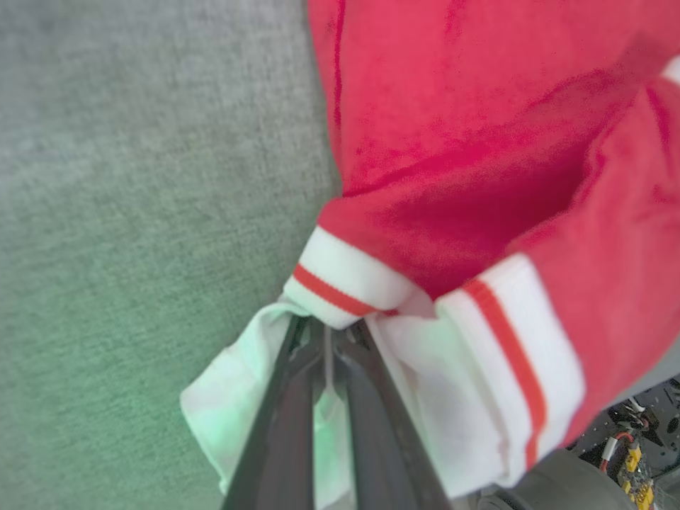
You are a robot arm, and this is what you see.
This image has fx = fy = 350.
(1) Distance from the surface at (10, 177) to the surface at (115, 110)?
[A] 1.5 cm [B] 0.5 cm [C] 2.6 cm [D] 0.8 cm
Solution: [C]
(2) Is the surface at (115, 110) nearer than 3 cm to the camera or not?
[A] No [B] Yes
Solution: [A]
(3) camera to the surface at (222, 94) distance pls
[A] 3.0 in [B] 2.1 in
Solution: [A]
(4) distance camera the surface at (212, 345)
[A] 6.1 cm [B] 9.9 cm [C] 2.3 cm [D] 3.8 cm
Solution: [B]
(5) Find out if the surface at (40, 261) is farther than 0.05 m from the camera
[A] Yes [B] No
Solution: [A]
